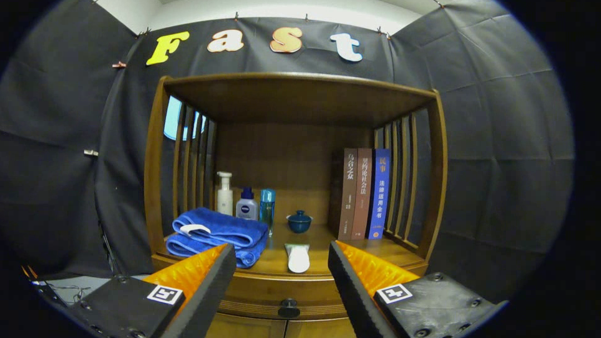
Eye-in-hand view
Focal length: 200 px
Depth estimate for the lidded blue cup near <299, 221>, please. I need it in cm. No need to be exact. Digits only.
53
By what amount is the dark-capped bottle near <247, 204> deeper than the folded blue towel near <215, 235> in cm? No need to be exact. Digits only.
19
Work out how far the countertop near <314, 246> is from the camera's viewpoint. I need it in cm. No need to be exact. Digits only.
45
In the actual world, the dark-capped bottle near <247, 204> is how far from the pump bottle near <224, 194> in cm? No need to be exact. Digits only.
7
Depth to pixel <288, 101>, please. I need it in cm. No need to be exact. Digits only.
42
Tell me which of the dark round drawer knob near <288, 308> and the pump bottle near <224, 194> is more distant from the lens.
pump bottle
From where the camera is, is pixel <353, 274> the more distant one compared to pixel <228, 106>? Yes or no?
No.
